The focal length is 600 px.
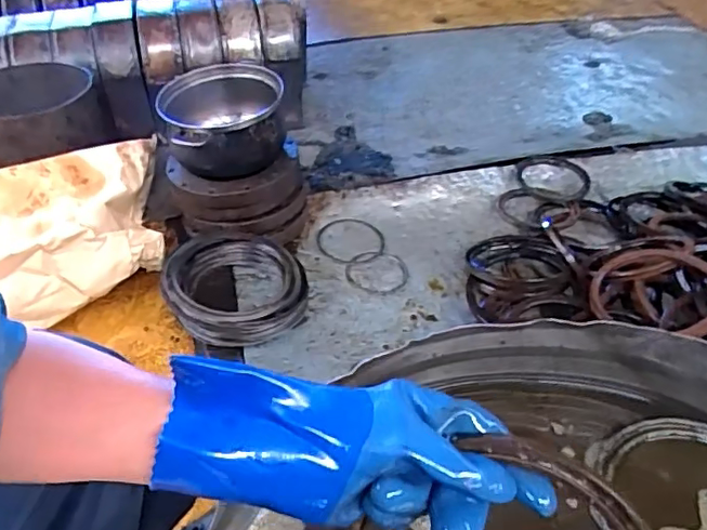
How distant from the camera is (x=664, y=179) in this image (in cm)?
136.8

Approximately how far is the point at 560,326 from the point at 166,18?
1115 millimetres

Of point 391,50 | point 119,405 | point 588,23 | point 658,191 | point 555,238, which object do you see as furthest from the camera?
point 588,23

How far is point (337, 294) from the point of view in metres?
1.027

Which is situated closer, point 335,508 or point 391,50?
point 335,508

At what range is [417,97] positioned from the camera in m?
1.583

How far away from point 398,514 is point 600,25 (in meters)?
2.222

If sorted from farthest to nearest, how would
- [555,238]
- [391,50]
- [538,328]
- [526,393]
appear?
[391,50] > [555,238] > [526,393] > [538,328]

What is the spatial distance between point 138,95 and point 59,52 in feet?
0.652

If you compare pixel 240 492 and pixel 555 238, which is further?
pixel 555 238

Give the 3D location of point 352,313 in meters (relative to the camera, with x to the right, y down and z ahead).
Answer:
(-0.003, 0.079, 0.991)

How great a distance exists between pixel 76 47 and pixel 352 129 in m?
0.637

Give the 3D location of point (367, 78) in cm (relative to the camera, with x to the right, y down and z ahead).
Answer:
(3.8, -52.9, 171.1)

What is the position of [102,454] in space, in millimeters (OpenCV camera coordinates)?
(-136, 103, 318)

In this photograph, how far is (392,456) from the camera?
322mm

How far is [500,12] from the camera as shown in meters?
2.436

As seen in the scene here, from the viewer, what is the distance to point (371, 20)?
2.055m

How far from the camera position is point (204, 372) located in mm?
319

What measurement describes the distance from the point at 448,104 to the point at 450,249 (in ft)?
1.922

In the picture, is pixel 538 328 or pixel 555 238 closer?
pixel 538 328

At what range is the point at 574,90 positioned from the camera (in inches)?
70.28

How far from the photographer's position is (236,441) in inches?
12.73

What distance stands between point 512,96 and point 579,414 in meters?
1.250
